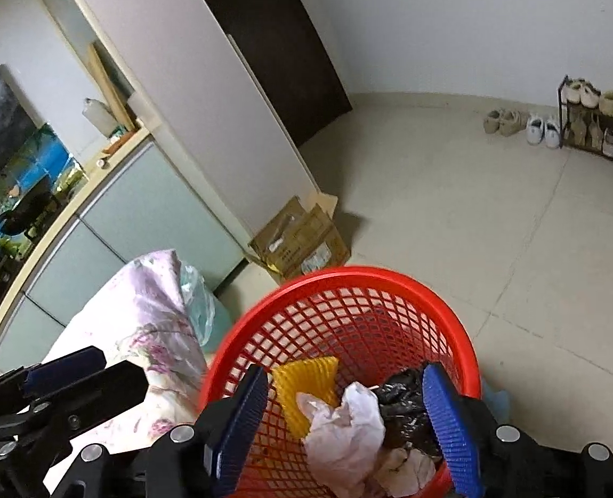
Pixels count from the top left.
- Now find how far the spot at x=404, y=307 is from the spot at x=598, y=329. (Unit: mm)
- 819 mm.
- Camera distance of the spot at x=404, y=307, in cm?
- 23.6 cm.
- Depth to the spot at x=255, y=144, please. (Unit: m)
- 1.041 m.
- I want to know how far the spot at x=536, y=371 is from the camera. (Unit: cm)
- 64.4 cm.
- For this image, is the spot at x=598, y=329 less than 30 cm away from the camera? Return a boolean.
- False
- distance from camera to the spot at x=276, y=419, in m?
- 0.280 m.
